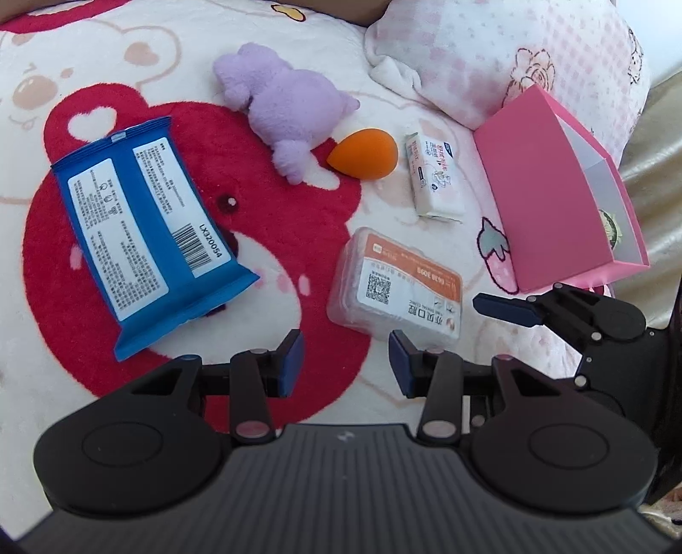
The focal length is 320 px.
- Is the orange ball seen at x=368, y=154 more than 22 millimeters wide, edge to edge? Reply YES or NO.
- YES
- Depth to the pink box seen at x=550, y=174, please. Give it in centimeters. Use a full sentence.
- The pink box seen at x=550, y=174 appears at a camera distance of 25.4 centimeters.
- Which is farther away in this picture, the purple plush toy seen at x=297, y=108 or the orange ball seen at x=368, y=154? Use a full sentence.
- Of the purple plush toy seen at x=297, y=108 and the orange ball seen at x=368, y=154, the camera is farther from the orange ball.
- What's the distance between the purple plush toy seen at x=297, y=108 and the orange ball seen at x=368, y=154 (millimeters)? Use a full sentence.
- Measured in 3D, the distance from the purple plush toy seen at x=297, y=108 to the orange ball seen at x=368, y=154 is 63 millimeters.
